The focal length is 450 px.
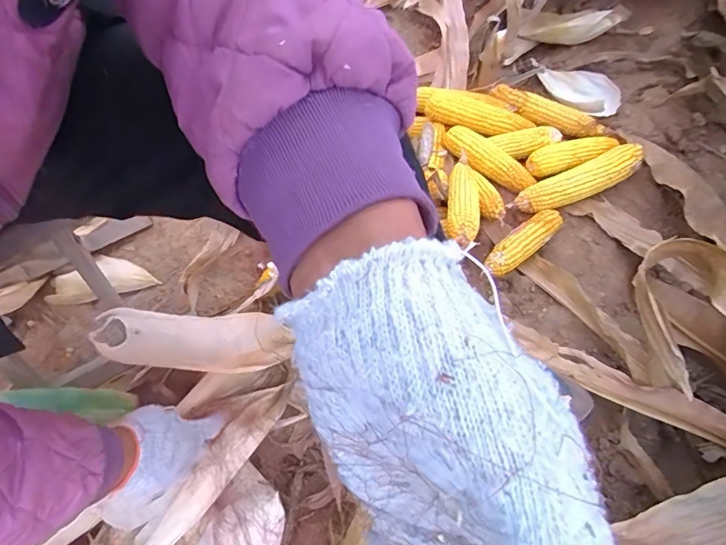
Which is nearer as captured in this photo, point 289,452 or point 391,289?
point 391,289

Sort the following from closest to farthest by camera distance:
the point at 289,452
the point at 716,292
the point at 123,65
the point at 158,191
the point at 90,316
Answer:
the point at 123,65 < the point at 158,191 < the point at 716,292 < the point at 289,452 < the point at 90,316

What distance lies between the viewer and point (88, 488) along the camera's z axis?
1.103 feet

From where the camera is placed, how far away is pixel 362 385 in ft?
0.40

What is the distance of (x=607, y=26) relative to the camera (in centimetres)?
87.0

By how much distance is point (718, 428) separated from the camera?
0.51 meters

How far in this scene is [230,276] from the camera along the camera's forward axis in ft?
2.36

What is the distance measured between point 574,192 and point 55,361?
80.9 cm

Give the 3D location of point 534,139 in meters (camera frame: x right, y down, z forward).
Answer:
(0.287, -0.223, 0.746)

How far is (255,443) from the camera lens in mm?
553

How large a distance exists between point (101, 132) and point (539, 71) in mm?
814

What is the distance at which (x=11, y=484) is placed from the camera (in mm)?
281

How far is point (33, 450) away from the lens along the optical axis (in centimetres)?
30.4

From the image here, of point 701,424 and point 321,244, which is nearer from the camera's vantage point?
point 321,244

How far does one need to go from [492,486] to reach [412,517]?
0.07 m

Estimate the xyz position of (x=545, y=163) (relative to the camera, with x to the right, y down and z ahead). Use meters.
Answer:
(0.295, -0.176, 0.717)

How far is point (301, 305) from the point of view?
13.2cm

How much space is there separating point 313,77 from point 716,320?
0.70 meters

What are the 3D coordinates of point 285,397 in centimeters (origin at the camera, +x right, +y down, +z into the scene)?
(-10.6, 17.1, 61.1)

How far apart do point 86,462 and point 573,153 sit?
0.75 metres

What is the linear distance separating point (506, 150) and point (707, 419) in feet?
1.57

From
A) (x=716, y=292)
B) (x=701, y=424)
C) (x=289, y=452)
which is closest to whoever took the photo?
(x=716, y=292)

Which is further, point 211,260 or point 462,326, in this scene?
point 211,260
